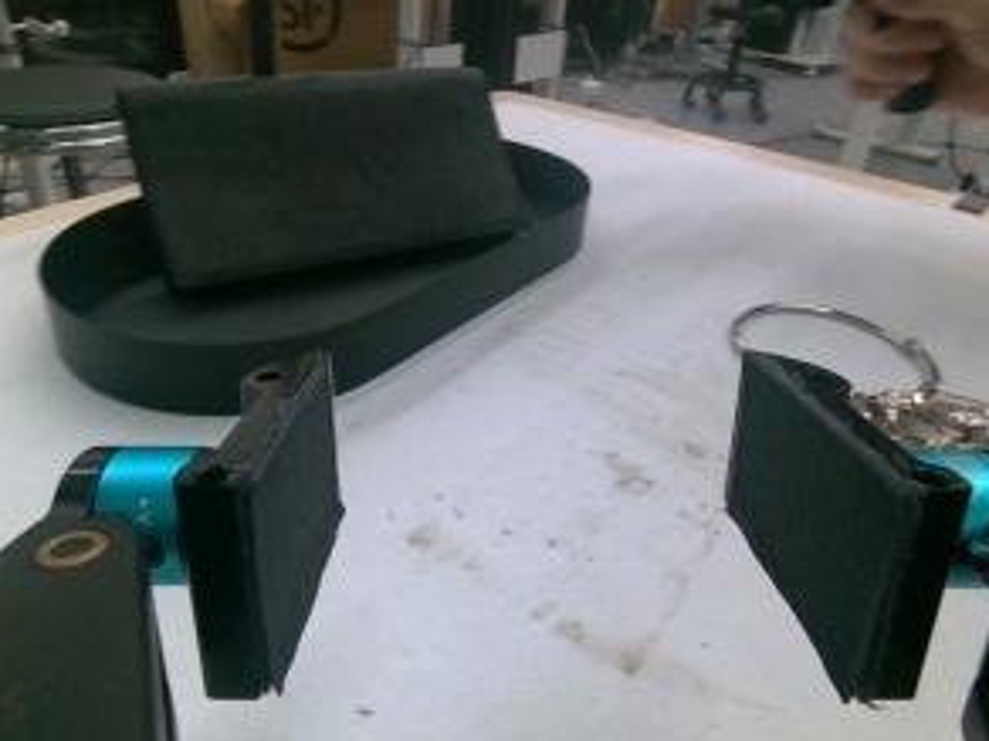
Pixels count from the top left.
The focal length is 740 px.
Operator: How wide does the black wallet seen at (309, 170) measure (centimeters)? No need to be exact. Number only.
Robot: 9
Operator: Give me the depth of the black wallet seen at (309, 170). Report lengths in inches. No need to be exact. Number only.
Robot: 14
